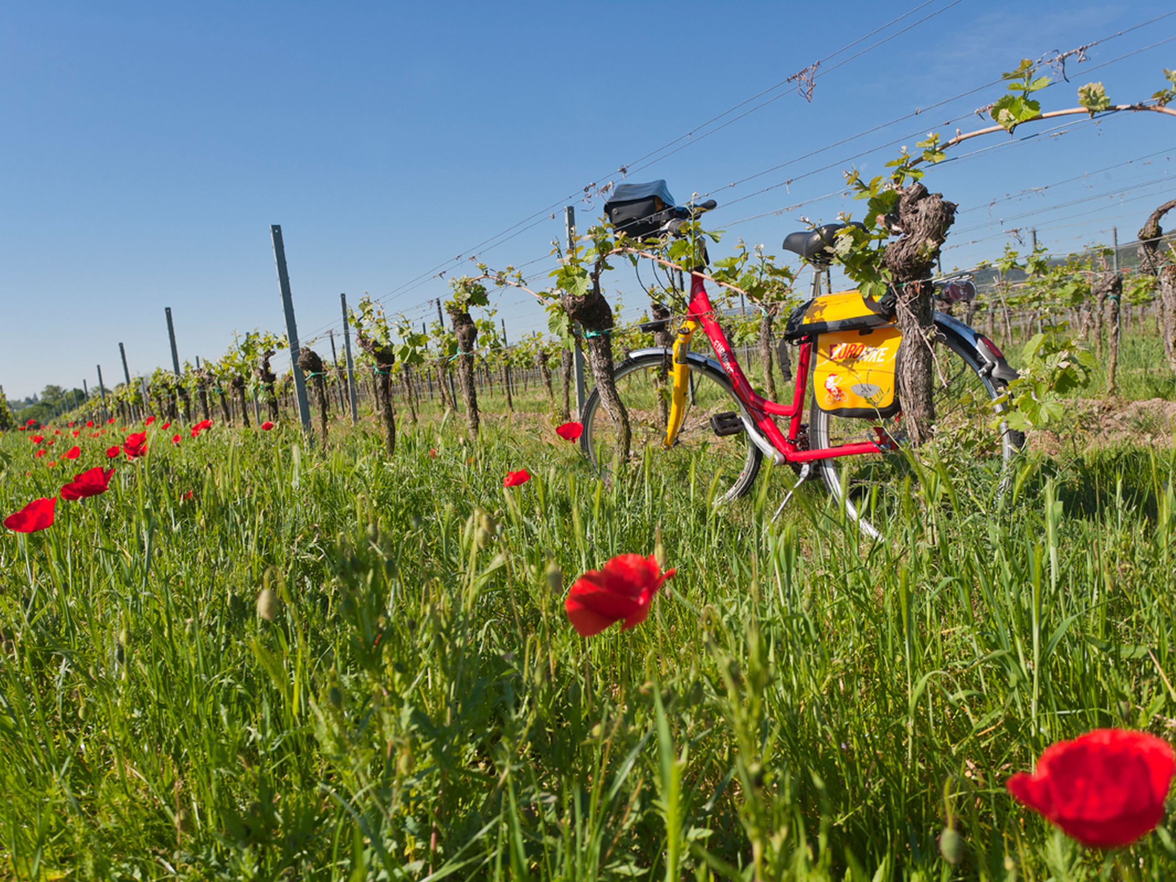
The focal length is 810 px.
the yellow pannier bag @ column 836, row 315 size along longest axis (m): 0.4
true length of the bicycle tire @ column 954, row 427 (m): 0.7
dist the bicycle @ column 743, row 421 to the yellow pannier bag @ column 836, row 315 (m): 0.7
